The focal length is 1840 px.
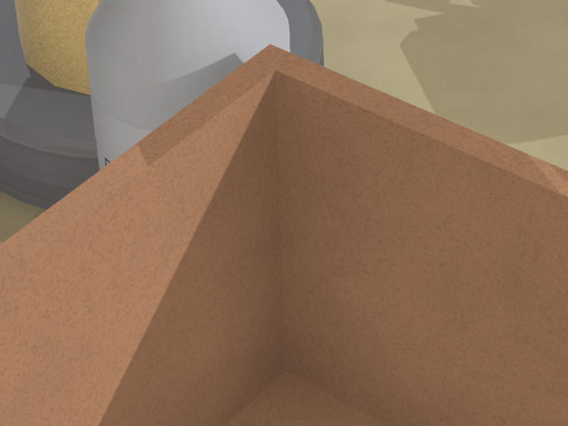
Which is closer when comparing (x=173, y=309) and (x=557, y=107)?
(x=173, y=309)

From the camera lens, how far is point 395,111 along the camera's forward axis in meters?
0.496

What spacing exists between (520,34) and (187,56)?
0.809 ft

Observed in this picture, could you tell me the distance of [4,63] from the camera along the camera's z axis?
66.6 cm

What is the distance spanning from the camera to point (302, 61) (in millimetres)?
515

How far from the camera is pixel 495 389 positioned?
1.723 feet

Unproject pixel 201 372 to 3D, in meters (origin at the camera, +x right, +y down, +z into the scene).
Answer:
(-0.024, 0.047, 0.544)

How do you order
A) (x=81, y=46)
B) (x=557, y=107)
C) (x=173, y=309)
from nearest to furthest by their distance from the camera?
(x=173, y=309), (x=81, y=46), (x=557, y=107)

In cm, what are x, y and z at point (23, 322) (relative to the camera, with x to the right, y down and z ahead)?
(-6.5, 2.7, 46.2)

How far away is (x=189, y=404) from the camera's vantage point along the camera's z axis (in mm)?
546

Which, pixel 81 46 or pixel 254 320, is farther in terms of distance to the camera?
pixel 81 46

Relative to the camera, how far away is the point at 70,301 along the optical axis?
475 mm

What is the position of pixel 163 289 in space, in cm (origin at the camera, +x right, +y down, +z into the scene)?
(-3.3, 2.1, 51.0)

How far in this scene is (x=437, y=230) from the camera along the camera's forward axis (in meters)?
0.505

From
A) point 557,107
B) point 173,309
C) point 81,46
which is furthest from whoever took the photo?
point 557,107

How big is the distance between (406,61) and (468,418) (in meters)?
0.218

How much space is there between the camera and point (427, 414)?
1.811 feet

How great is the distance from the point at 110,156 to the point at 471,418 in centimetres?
13.3

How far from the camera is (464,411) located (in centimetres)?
54.0

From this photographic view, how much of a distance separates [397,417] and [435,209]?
0.089 metres

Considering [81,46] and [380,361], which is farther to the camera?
[81,46]

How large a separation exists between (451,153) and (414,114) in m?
0.017

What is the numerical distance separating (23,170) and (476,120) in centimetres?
17.2
